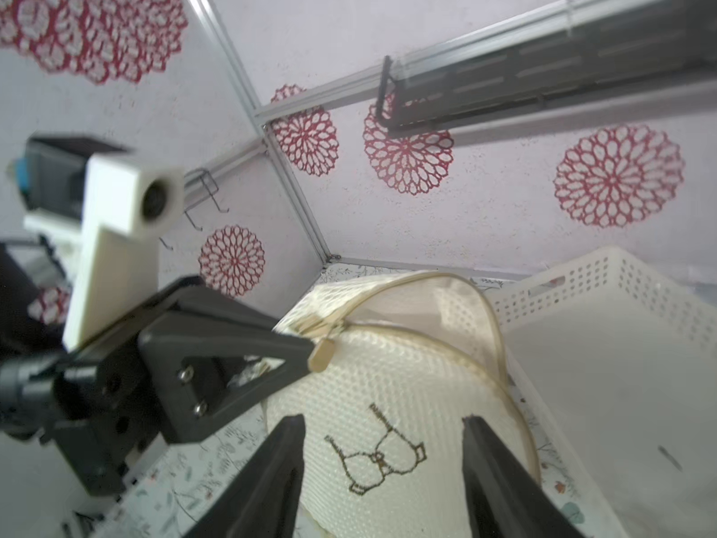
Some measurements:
> Are the camera and pixel x=574, y=197 separated by more than 1000 millimetres?
No
> Estimate depth: pixel x=477, y=161. I need it in mm. Answer in a sentence.
The distance from the camera to pixel x=477, y=161 comes out to 565 millimetres.
> What's the camera's distance to pixel x=493, y=440, in mm? Answer in a sentence.
From where the picture was taken, pixel x=493, y=440 is about 78 millimetres away.
> Tell me how far into the scene pixel x=436, y=456 sits, measured from the camera. I need it in mm. Answer in a sentence.
Seen from the camera, pixel x=436, y=456 lies at a depth of 164 millimetres.
